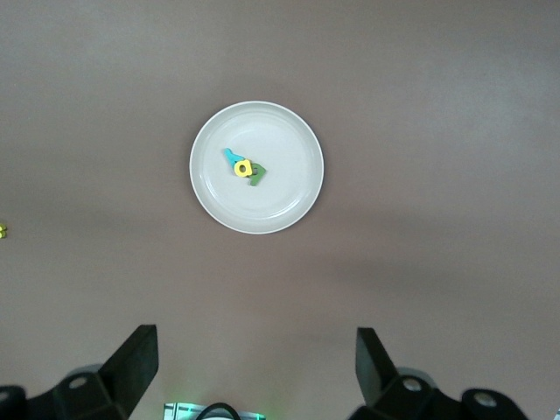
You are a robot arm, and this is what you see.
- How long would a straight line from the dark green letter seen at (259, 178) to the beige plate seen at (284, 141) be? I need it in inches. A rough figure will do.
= 3
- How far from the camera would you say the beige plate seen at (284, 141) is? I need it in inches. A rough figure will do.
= 20
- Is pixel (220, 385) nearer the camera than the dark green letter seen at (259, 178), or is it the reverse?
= dark green letter seen at (259, 178)
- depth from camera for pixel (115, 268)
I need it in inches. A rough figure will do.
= 22
